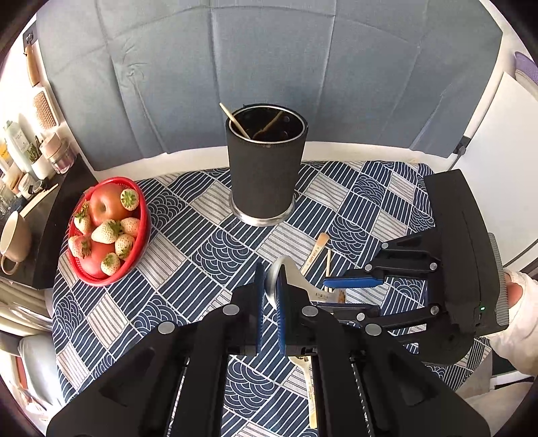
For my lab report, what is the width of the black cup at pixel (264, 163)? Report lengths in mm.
95 millimetres
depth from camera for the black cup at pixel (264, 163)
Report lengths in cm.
Approximately 24.0 centimetres.
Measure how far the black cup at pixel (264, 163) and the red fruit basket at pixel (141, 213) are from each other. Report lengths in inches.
My estimate is 7.2 inches.
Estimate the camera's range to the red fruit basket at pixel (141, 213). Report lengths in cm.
25.1 centimetres.
